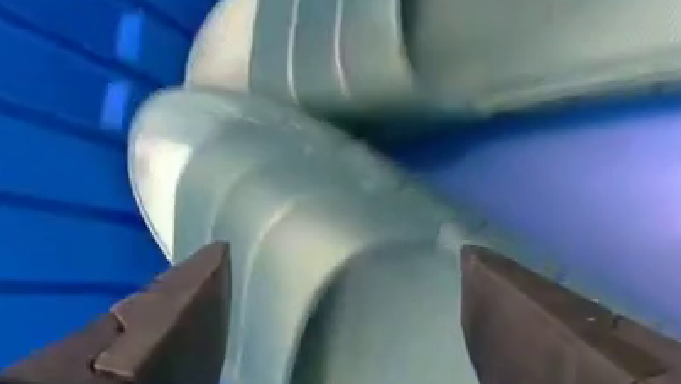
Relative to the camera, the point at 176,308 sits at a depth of 74 mm.
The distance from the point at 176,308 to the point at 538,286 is 55 mm.
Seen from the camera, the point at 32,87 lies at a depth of 202 mm.
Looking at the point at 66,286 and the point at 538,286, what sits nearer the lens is the point at 538,286.
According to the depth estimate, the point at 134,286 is 248 mm from the camera.
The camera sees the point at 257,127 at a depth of 191 mm.
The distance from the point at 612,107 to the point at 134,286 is 212 mm.
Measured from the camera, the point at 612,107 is 203 mm away.
